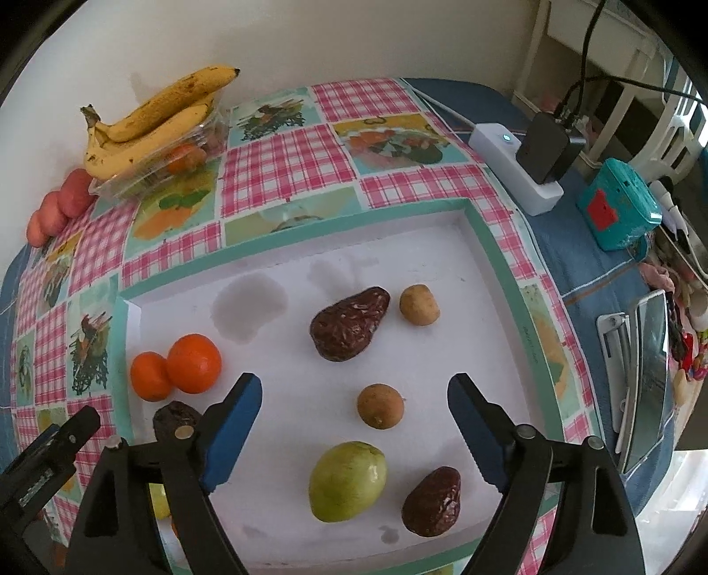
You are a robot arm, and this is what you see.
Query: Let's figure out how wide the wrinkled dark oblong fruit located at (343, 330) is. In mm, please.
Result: 30 millimeters.
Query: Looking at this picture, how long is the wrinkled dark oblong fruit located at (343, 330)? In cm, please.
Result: 4.8 centimeters.
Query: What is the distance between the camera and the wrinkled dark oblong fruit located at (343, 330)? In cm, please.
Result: 14.7 centimeters.
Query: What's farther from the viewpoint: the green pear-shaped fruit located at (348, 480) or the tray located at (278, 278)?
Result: The tray.
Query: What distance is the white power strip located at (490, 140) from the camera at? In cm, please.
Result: 21.5 centimeters.
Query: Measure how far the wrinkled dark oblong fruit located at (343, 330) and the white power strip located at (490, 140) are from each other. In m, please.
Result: 0.243 meters.
